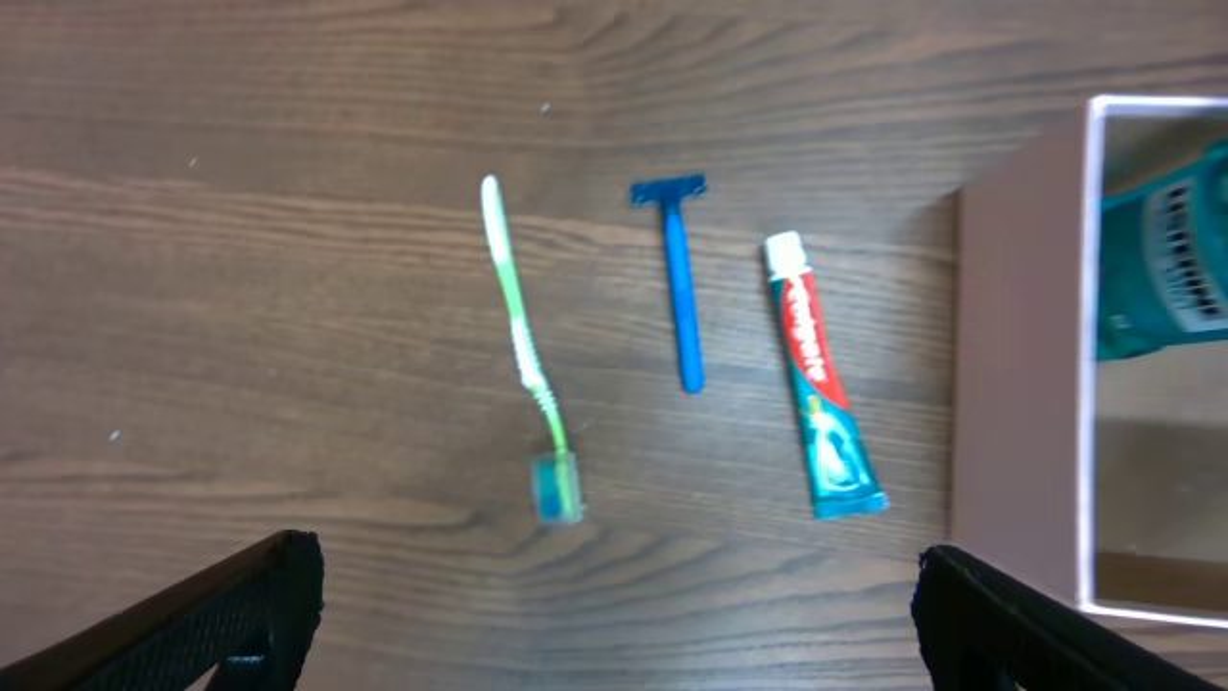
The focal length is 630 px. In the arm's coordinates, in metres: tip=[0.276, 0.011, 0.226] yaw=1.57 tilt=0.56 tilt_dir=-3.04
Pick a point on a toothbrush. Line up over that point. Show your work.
Toothbrush: pixel (557, 478)
Spot straight below the gripper: (640, 455)
Gap right in the picture ≈ -0.042 m
Gap up in the picture ≈ -0.012 m
Picture right, in the arm's axes = (cos(yaw), sin(yaw)) = (cos(1.57), sin(1.57)) = (0.001, 1.000)
Picture up, in the arm's axes = (-sin(yaw), cos(yaw)) = (-1.000, 0.001)
Move = gap right · picture right + gap up · picture up = -0.042 · (0.001, 1.000) + (-0.012) · (-1.000, 0.001) = (0.012, -0.042) m
New position = tip + move = (0.276, 0.011) + (0.012, -0.042) = (0.288, -0.031) m
Length of the move = √(0.012² + (-0.042)²) = 0.044 m
Lined up to begin with (within 0.02 m)? 0.044 ≥ 0.02, so no
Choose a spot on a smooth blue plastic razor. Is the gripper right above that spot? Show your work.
Smooth blue plastic razor: pixel (662, 192)
Spot straight below the gripper: (640, 455)
Gap right in the picture ≈ 0.011 m
Gap up in the picture ≈ 0.138 m
Picture right, in the arm's axes = (cos(yaw), sin(yaw)) = (cos(1.57), sin(1.57)) = (0.001, 1.000)
Picture up, in the arm's axes = (-sin(yaw), cos(yaw)) = (-1.000, 0.001)
Move = gap right · picture right + gap up · picture up = 0.011 · (0.001, 1.000) + 0.138 · (-1.000, 0.001) = (-0.138, 0.011) m
New position = tip + move = (0.276, 0.011) + (-0.138, 0.011) = (0.138, 0.022) m
Length of the move = √((-0.138)² + 0.011²) = 0.138 m
Lined up (within 0.02 m)? 0.138 ≥ 0.02, so no
